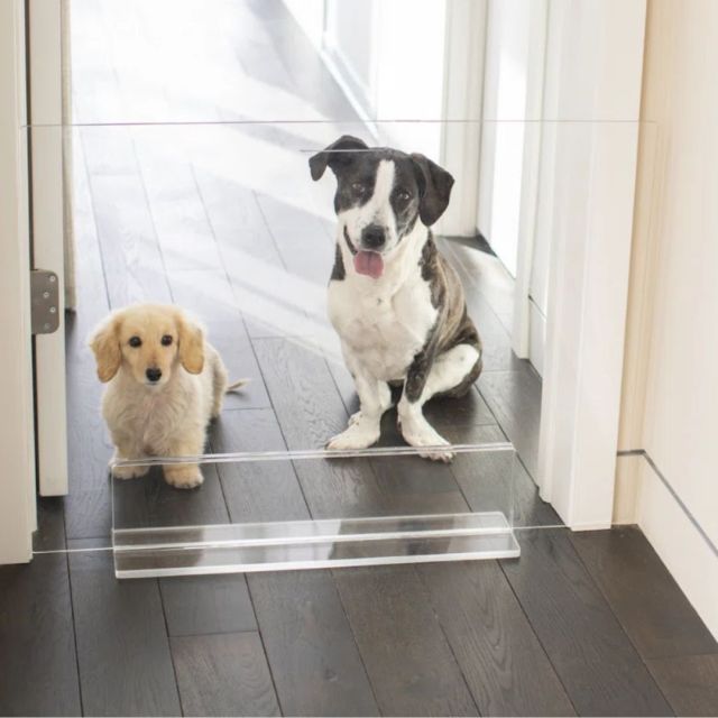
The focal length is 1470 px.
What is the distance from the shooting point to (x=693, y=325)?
2.38 m

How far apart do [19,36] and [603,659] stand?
133 cm

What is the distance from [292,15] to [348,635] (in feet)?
3.33

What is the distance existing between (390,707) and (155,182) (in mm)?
940

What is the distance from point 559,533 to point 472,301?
1.48 ft

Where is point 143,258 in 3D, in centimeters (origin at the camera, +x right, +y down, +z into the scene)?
(-36, -17, 248)

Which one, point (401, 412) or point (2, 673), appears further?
point (401, 412)

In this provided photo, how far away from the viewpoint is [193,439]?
8.53 ft

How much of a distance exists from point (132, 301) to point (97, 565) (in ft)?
1.51

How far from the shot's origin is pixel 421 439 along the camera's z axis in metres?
2.65

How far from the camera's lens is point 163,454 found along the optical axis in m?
2.59

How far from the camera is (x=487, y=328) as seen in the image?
8.64ft

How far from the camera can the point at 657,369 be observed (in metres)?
2.56

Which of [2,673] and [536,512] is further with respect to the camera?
[536,512]

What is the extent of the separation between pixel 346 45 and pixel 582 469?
86 centimetres

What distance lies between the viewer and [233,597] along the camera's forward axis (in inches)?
96.4

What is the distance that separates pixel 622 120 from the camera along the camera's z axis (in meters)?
2.42

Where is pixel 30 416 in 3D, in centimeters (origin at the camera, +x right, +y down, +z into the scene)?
(-56, 10, 251)

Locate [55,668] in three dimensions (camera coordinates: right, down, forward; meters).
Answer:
(-0.46, 0.47, 2.25)

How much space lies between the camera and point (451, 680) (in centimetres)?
224

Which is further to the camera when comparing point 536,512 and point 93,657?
point 536,512
